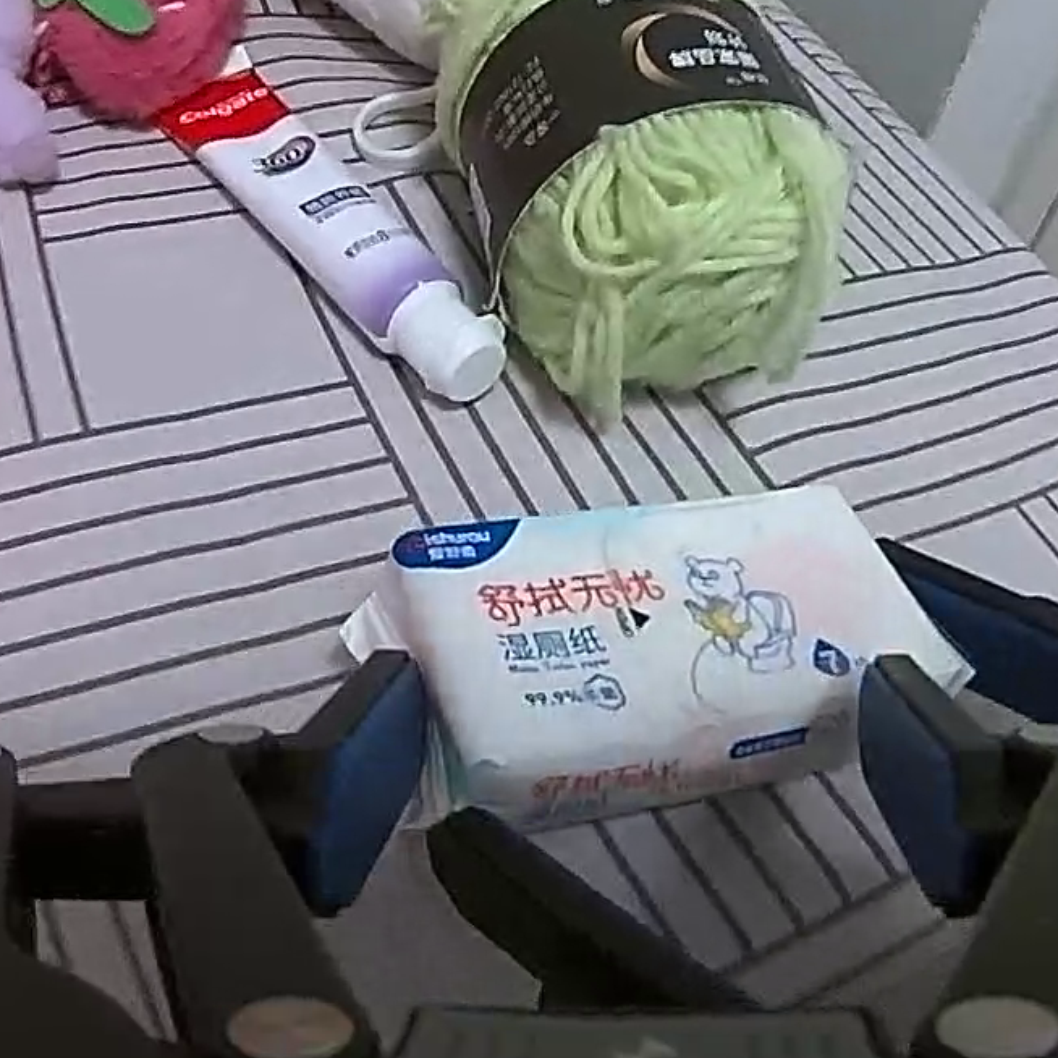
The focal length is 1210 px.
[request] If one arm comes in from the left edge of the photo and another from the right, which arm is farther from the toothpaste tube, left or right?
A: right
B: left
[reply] A
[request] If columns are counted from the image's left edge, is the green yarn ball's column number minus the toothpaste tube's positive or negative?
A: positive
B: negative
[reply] A
